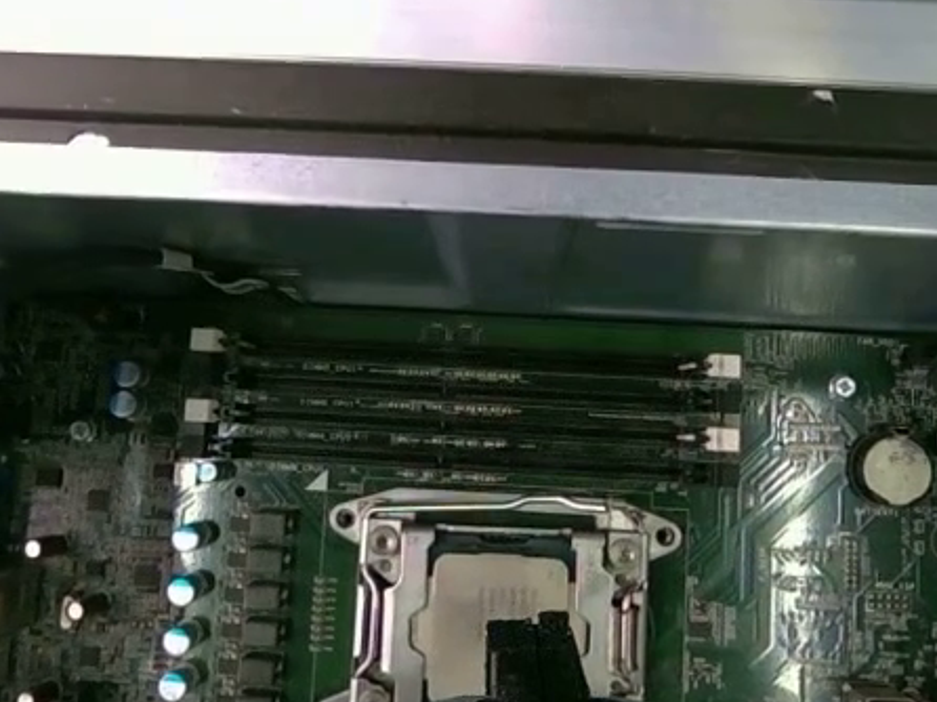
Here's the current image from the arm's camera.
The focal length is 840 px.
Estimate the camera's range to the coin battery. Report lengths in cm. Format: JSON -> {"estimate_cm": 24.1}
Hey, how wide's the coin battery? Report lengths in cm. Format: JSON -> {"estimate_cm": 2.4}
